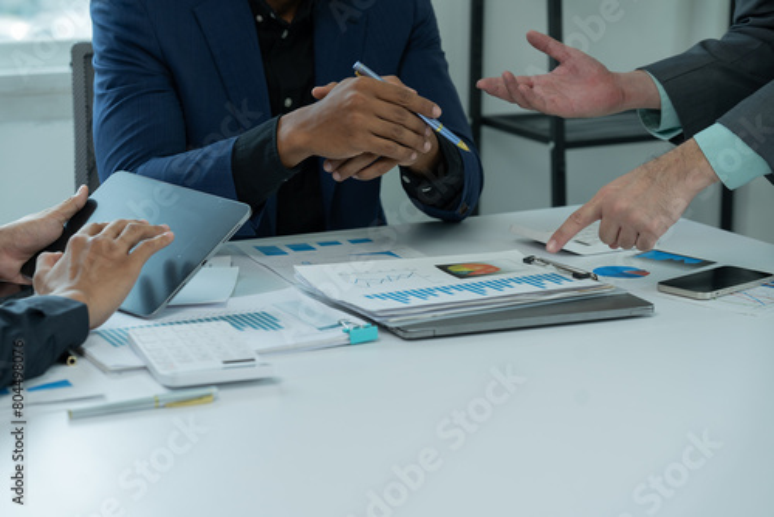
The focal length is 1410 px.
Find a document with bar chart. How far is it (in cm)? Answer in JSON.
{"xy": [441, 285], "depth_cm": 124.9}
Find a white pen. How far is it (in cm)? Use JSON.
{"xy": [149, 403], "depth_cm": 103.5}
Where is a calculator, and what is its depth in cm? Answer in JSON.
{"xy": [197, 353], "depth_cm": 108.9}
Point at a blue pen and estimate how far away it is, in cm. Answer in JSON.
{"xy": [424, 118], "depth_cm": 140.1}
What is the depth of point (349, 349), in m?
1.15
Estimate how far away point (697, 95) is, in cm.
152.1
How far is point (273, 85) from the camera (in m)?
1.60
